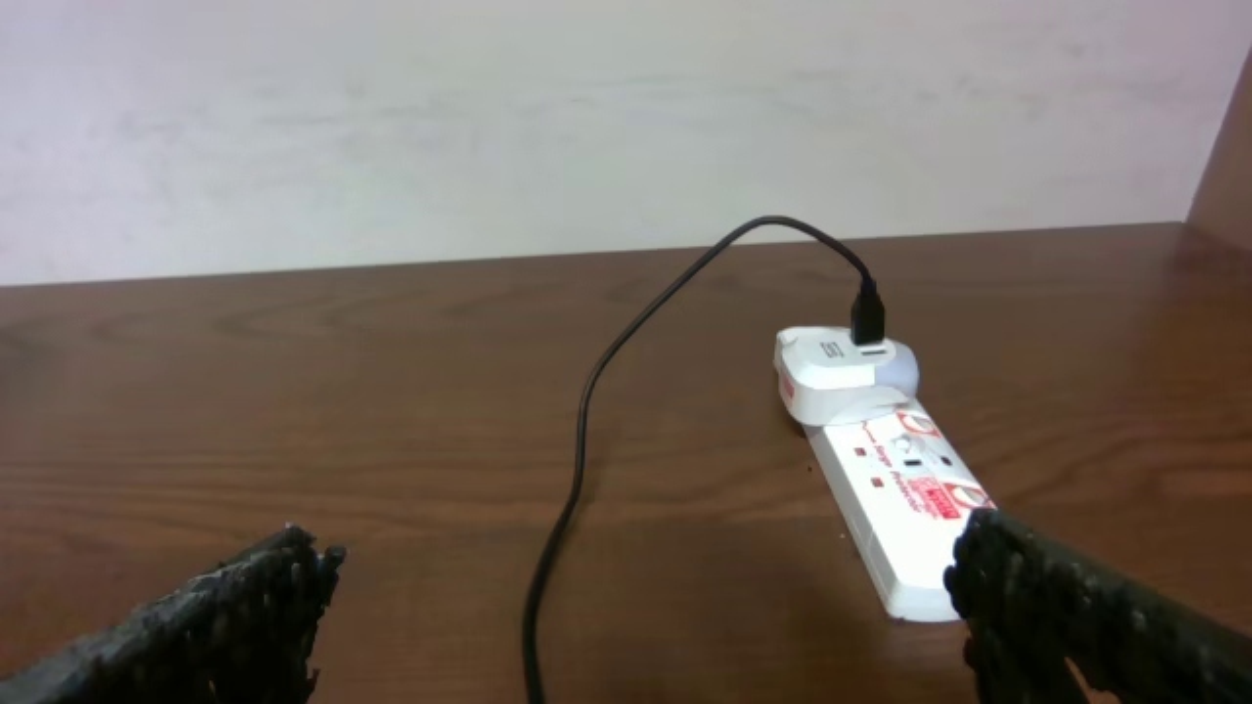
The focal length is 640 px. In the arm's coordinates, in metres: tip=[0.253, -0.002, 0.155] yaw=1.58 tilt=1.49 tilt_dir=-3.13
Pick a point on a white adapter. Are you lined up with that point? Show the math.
White adapter: pixel (832, 366)
Going straight down, the gripper lands: below the image
Offset right in the image ≈ 0.104 m
Offset up in the image ≈ 0.220 m
Image right, in the arm's axes = (cos(yaw), sin(yaw)) = (cos(1.58), sin(1.58)) = (-0.009, 1.000)
Image up, in the arm's axes = (-sin(yaw), cos(yaw)) = (-1.000, -0.009)
Move = offset right × image right + offset up × image up = 0.104 × (-0.009, 1.000) + 0.220 × (-1.000, -0.009) = (-0.221, 0.102) m
New position = tip + move = (0.253, -0.002) + (-0.221, 0.102) = (0.032, 0.100) m
Distance to move = √((-0.221)² + 0.102²) = 0.243 m
Lined up (within 0.02 m)? 0.243 ≥ 0.02, so no
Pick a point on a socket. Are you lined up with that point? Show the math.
Socket: pixel (904, 487)
Going straight down, the gripper lands: below the image
Offset right in the image ≈ 0.124 m
Offset up in the image ≈ 0.160 m
Image right, in the arm's axes = (cos(yaw), sin(yaw)) = (cos(1.58), sin(1.58)) = (-0.009, 1.000)
Image up, in the arm's axes = (-sin(yaw), cos(yaw)) = (-1.000, -0.009)
Move = offset right × image right + offset up × image up = 0.124 × (-0.009, 1.000) + 0.160 × (-1.000, -0.009) = (-0.161, 0.123) m
New position = tip + move = (0.253, -0.002) + (-0.161, 0.123) = (0.092, 0.121) m
Distance to move = √((-0.161)² + 0.123²) = 0.203 m
Lined up (within 0.02 m)? 0.203 ≥ 0.02, so no
